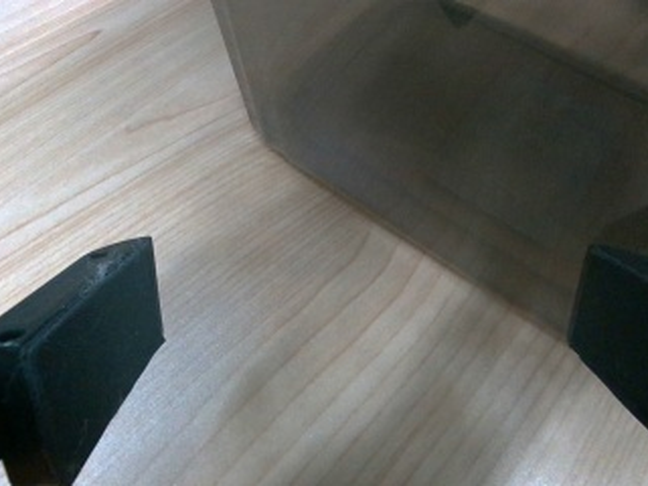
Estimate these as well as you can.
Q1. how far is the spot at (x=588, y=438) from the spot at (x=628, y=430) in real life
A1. Around 1.2 centimetres

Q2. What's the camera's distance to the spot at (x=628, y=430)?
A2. Around 12.3 centimetres

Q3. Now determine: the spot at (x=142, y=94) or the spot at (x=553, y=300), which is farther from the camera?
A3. The spot at (x=142, y=94)

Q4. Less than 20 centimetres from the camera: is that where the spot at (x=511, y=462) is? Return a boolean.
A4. True

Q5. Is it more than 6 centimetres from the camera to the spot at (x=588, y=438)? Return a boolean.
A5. True

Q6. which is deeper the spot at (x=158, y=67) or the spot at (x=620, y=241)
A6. The spot at (x=158, y=67)

